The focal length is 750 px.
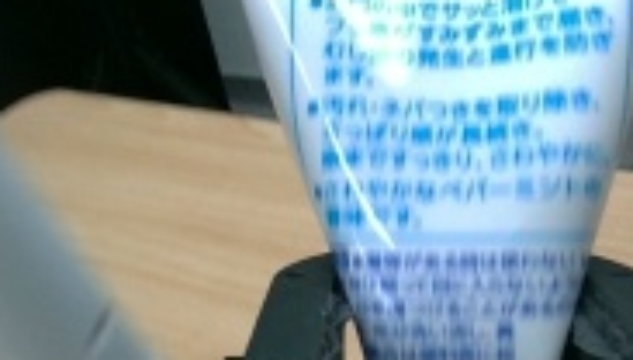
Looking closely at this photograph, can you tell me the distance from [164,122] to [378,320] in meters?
0.41

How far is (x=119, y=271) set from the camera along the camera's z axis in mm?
361

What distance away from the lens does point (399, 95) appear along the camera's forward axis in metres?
0.09

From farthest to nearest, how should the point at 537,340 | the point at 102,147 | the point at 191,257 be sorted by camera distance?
1. the point at 102,147
2. the point at 191,257
3. the point at 537,340

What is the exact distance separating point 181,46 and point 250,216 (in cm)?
121.9

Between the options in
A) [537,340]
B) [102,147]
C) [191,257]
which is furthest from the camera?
[102,147]

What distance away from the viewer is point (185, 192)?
408mm

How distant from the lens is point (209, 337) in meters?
0.31

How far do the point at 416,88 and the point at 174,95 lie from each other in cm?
151.8

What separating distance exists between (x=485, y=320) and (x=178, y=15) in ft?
4.90

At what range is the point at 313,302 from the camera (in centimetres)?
8.8

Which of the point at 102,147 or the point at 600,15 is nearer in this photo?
the point at 600,15

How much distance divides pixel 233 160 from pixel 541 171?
34.8 centimetres

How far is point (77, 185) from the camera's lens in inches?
17.27

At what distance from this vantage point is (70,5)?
1366 millimetres

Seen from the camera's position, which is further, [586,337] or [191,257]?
[191,257]

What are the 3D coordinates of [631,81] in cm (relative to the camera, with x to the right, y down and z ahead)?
(3.6, -1.1, 8.5)

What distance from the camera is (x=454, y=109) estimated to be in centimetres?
8.6

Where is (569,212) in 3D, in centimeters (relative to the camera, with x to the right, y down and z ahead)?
(2.9, 0.4, 8.3)

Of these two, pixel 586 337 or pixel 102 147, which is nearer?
pixel 586 337

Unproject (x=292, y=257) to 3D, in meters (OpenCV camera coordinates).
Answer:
(-0.010, 0.036, 0.341)

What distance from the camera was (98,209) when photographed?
0.41m
